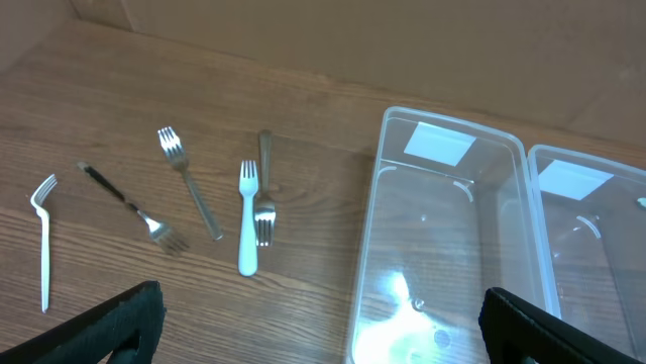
Operator: The point at 100,32 and the point at 202,200: which is further from the camera?
Robot: The point at 100,32.
Operator: In this picture, how far from the camera is the point at 144,317? A rough figure will do.
Robot: 0.09 m.
Operator: Tell me the distance from the viewpoint to the point at 375,339. A rough figure will do.
Robot: 0.36 m.
Operator: Distance of the point at 213,266 from the lens? A rough figure will do.
Robot: 0.39 m.
